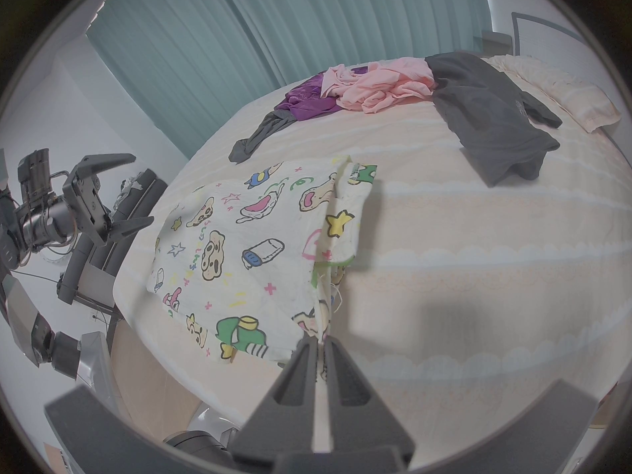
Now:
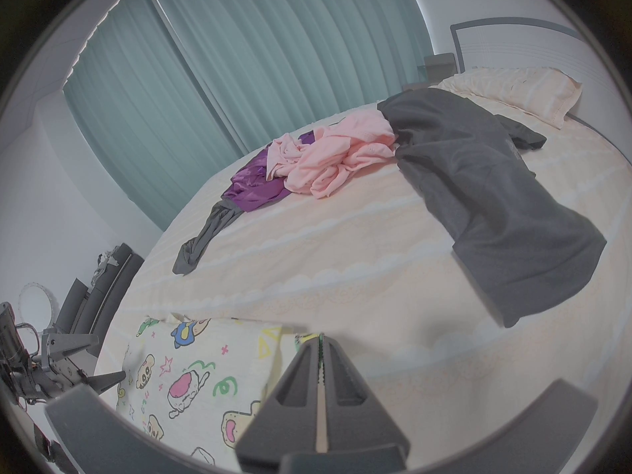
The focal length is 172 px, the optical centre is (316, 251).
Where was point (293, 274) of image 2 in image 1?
[347, 148]
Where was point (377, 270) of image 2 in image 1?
[409, 148]
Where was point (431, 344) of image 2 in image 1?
[441, 181]
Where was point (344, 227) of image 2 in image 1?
[387, 128]
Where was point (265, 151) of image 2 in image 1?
[319, 76]
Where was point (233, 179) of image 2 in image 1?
[288, 94]
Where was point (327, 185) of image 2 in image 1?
[375, 104]
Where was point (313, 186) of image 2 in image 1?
[364, 103]
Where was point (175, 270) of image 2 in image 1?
[231, 158]
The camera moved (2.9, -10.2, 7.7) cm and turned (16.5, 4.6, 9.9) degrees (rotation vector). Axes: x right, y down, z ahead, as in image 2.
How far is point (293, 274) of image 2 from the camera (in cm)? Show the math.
In image 1: (347, 148)
Lens distortion: too large to triangulate
Estimated depth ≈ 17.4 cm
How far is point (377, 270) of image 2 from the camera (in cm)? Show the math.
In image 1: (409, 148)
Lens distortion: too large to triangulate
Estimated depth ≈ 13.8 cm
